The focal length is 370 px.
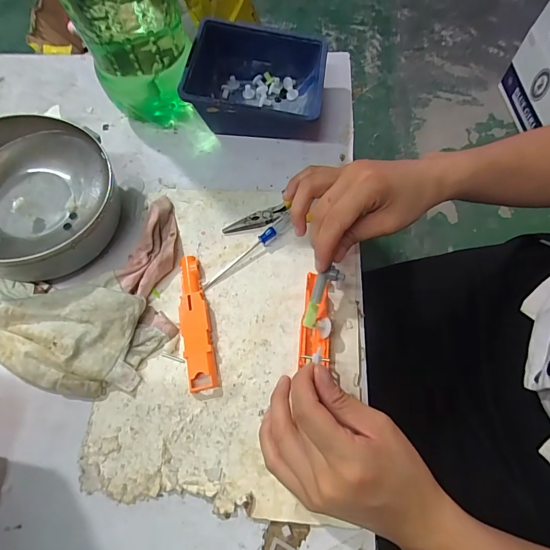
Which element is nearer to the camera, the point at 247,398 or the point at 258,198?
the point at 247,398

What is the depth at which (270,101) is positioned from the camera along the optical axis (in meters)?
0.421

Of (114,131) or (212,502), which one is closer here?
(212,502)

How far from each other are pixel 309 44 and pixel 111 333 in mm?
356

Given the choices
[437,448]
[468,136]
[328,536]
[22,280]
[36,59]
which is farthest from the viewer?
[468,136]

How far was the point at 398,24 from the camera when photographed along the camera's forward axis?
1.336 metres

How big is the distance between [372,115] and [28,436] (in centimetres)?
124.6

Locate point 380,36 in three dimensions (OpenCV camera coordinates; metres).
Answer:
(0.383, -0.864, 1.321)

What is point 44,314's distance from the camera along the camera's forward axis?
1.013ft

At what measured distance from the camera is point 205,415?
29.4 centimetres

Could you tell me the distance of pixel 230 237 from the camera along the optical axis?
14.12 inches

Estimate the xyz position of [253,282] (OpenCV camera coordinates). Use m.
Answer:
(-0.020, 0.006, 0.340)

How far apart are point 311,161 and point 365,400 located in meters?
0.240

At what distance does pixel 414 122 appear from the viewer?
1.208m

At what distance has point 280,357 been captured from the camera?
0.311 m

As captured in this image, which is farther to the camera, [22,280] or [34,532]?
[22,280]

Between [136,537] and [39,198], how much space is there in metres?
0.289

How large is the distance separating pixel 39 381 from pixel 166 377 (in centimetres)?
10.2

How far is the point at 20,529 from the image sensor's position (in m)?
0.272

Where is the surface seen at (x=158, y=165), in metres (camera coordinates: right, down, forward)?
(-0.125, -0.118, 0.396)

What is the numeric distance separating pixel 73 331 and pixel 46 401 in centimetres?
5.9

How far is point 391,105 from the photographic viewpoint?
124.2 centimetres

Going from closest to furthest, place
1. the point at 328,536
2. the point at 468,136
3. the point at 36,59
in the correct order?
the point at 328,536
the point at 36,59
the point at 468,136
